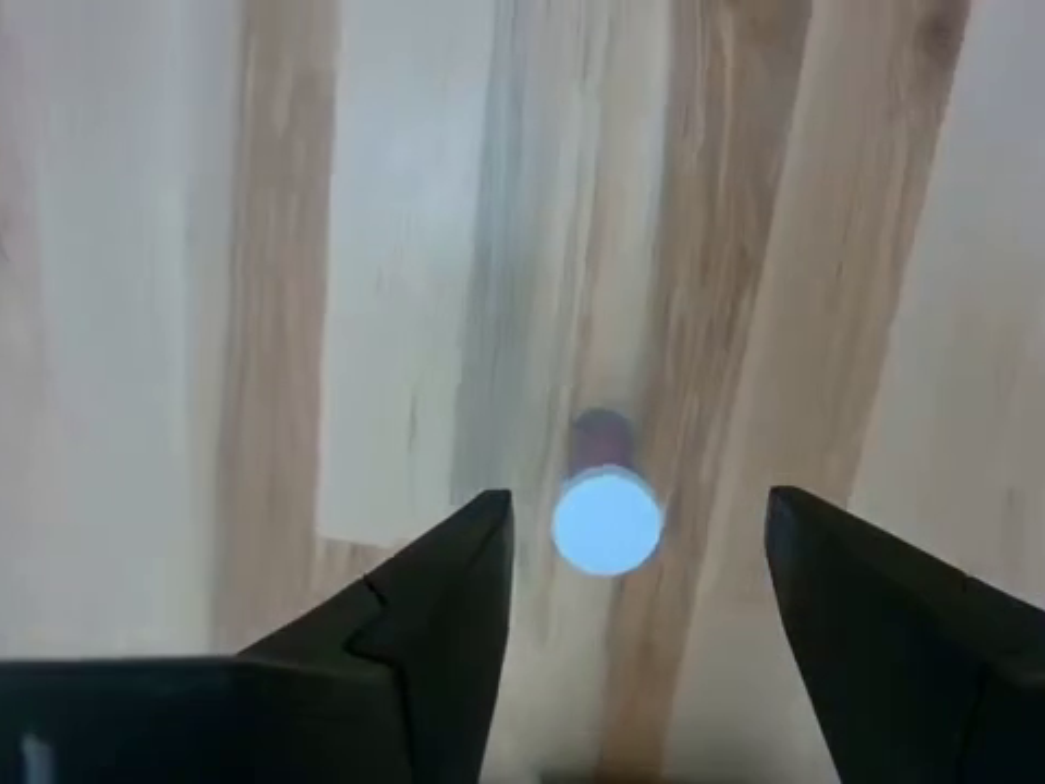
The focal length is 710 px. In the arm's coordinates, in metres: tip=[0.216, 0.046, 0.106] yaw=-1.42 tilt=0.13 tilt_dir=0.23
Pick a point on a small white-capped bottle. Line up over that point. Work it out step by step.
Small white-capped bottle: pixel (608, 523)
Where the gripper would land: (613, 378)
Gap right in the image ≈ -0.003 m
Gap up in the image ≈ -0.023 m
Image right, in the arm's axes = (cos(yaw), sin(yaw)) = (cos(-1.42), sin(-1.42)) = (0.150, -0.989)
Image up, in the arm's axes = (-sin(yaw), cos(yaw)) = (0.989, 0.150)
Move = gap right × image right + gap up × image up = -0.003 × (0.150, -0.989) + (-0.023) × (0.989, 0.150) = (-0.023, 0.000) m
Goal = tip + move = (0.216, 0.046) + (-0.023, 0.000) = (0.193, 0.046) m
Length of the move = √((-0.023)² + 0.000²) = 0.023 m
Lined up before moving (within 0.02 m)? 0.023 ≥ 0.02, so no
